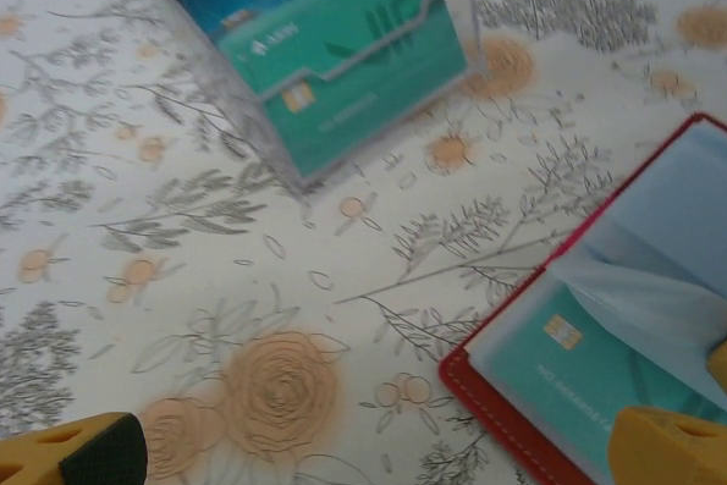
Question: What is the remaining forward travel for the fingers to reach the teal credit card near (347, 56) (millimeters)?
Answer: Close to 133 millimeters.

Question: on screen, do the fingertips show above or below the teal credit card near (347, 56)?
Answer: In the camera image, the fingertips are below the teal credit card near (347, 56).

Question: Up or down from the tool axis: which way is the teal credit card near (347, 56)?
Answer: Shift up.

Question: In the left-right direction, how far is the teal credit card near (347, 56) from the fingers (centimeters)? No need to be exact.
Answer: It comes to 1 centimeter left.

